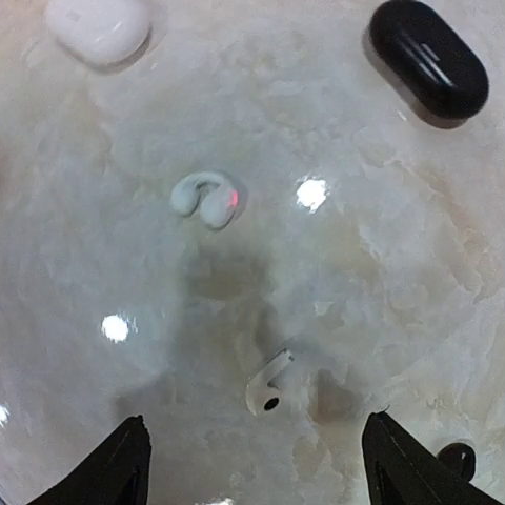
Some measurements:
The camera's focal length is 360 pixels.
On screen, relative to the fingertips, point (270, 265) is higher.
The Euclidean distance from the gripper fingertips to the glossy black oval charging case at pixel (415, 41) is 165 millimeters.
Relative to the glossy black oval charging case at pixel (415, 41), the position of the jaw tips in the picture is lower.
